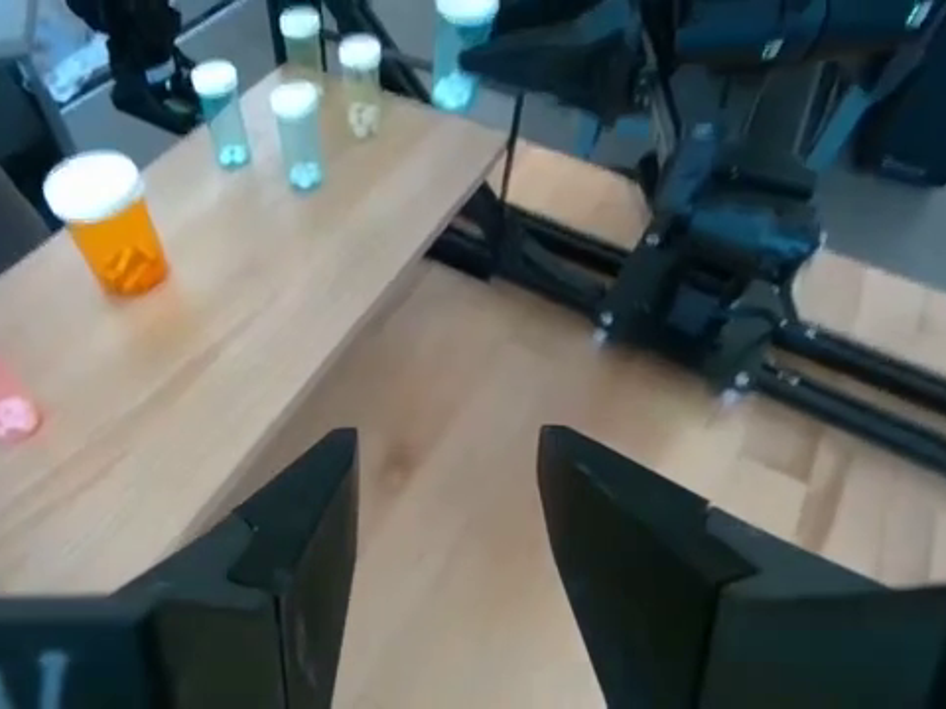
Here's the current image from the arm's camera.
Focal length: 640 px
Aligning the fingers with the ribbed white cap at pixel x=91, y=190, as seen in the wrist camera, takes a vertical move of 2.0 cm up.
Aligning the fingers with the bottle at pixel x=292, y=99, as seen in the wrist camera, takes a vertical move of 6.2 cm up.
From the viewpoint of this photo, the bottle at pixel x=292, y=99 is 37.7 cm away.
